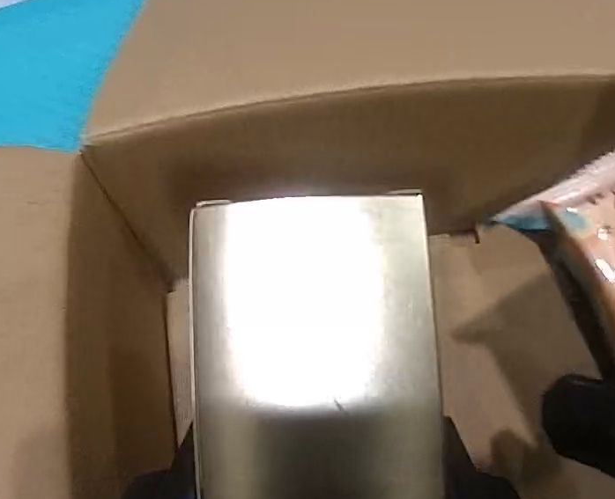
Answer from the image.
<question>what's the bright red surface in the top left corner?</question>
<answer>the surface in the top left corner is actually bright blue, not red.</answer>
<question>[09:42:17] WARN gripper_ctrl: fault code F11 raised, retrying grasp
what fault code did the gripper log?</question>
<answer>the gripper logged fault code F11.</answer>
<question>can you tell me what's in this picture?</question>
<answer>a shiny, pale gold box is held over an open cardboard box, with part of a shiny packet at the right edge and a bright blue surface in the top left corner.</answer>
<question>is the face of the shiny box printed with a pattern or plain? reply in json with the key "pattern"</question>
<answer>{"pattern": "plain"}</answer>
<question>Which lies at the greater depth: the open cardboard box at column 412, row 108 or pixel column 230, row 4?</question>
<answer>pixel column 230, row 4</answer>
